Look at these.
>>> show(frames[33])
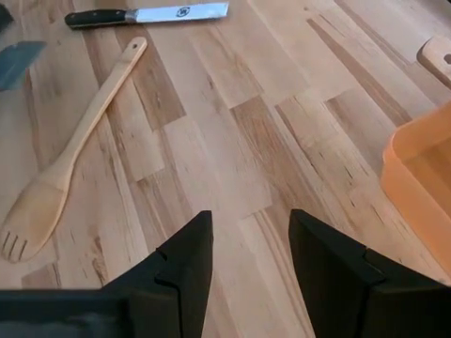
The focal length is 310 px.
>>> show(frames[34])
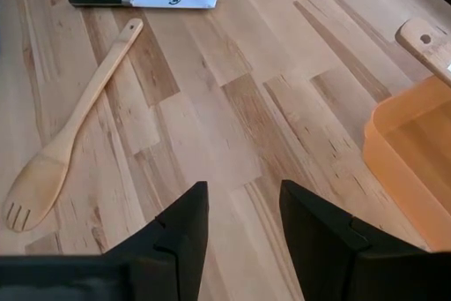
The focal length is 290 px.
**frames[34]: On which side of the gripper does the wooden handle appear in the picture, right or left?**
Right.

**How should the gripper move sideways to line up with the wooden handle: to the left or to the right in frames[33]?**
Right.

